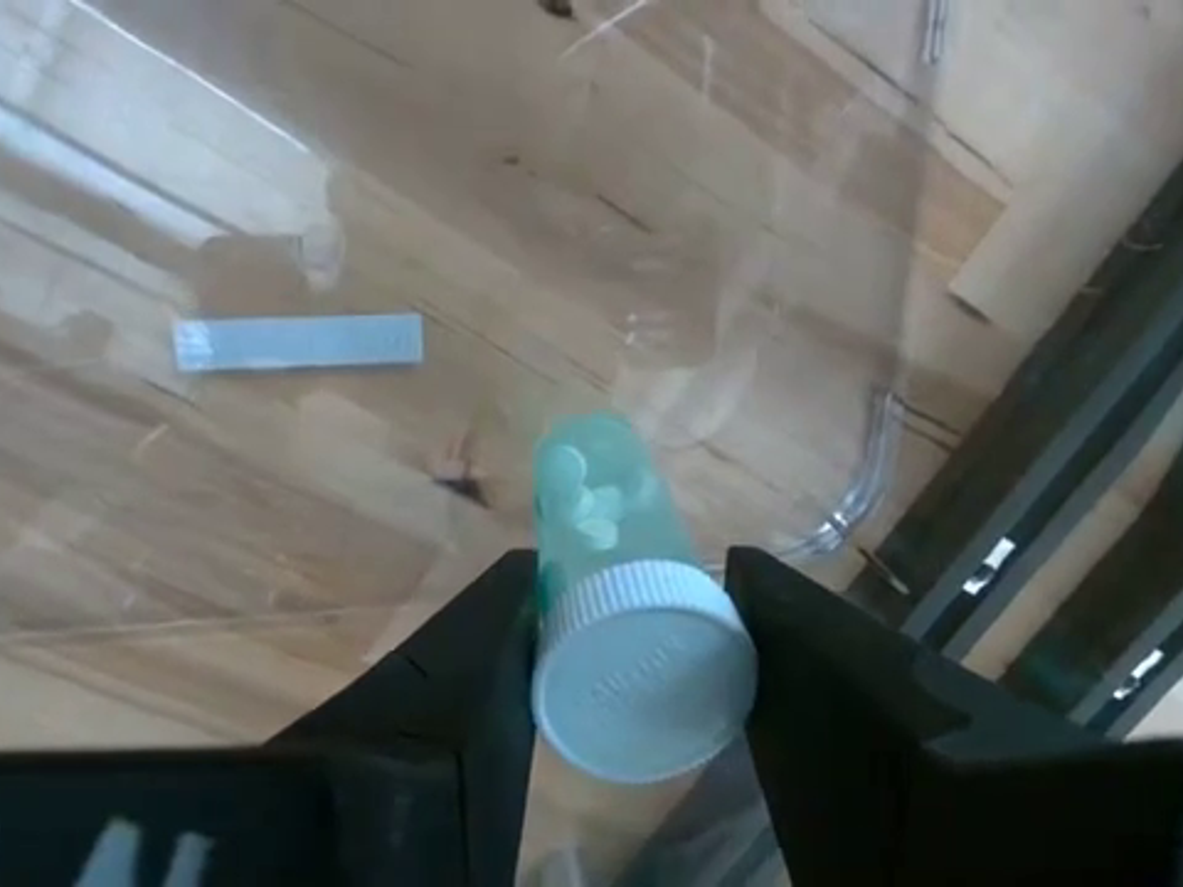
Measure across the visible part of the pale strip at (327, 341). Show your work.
Actual size ~ 4.5 cm
Edges: (173, 346), (422, 339)
Size in pixels = sqrt((422 - 173)**2 + (346 - 339)**2) = 249 px
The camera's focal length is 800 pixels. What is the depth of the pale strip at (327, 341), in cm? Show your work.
Distance from the camera = focal length * actual size / size in pixels = 800 * 4.5 / 249 = 14.5 cm
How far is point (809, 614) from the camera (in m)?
0.08
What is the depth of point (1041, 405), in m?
0.17
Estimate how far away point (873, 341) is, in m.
0.17
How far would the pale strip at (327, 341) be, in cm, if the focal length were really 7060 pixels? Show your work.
Distance from the camera = focal length * actual size / size in pixels = 7060 * 4.5 / 249 = 127.6 cm
